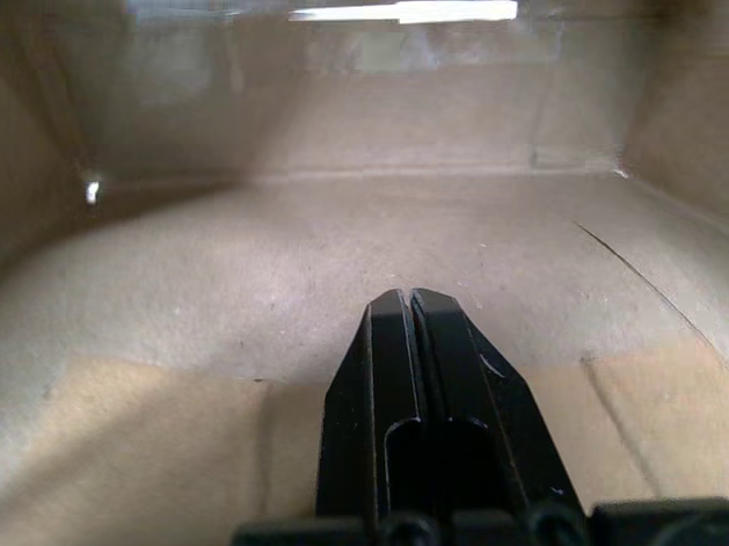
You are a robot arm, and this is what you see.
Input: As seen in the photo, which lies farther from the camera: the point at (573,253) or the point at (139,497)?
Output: The point at (573,253)
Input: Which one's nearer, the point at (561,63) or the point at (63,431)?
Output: The point at (63,431)
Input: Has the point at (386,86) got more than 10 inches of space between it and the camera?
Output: No
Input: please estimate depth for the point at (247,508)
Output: 3.1 inches
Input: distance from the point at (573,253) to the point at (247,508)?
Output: 4.8 inches
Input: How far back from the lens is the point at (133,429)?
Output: 3.6 inches
